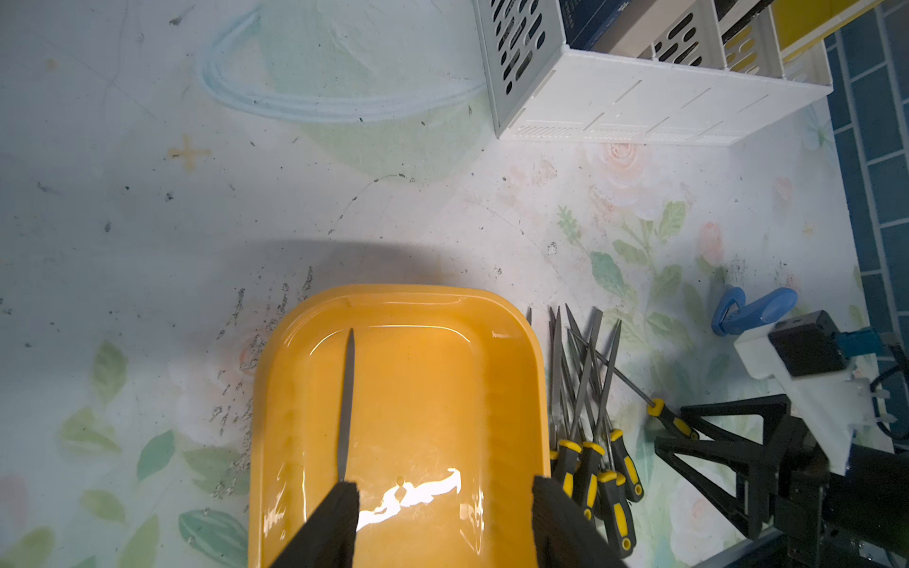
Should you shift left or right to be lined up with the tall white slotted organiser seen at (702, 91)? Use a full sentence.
Aligning the TCP with the tall white slotted organiser seen at (702, 91) requires a shift to the right.
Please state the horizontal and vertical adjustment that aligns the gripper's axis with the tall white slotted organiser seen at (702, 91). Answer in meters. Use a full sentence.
In the tool frame, pointing the fingers straight at the tall white slotted organiser seen at (702, 91) calls for a shift of 0.221 meters to the right and 0.117 meters up.
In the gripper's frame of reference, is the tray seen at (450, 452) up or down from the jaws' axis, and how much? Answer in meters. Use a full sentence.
In the end effector's frame, the vertical correction needed to align with the tray seen at (450, 452) is 0.118 meters down.
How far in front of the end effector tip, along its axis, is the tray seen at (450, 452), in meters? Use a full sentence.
The along-axis distance from the fingertips to the tray seen at (450, 452) works out to 0.109 meters.
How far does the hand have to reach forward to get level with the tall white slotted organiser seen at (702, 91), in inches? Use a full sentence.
Along the gripper's pointing direction, the tall white slotted organiser seen at (702, 91) lies ahead of the fingertips by 10.1 inches.
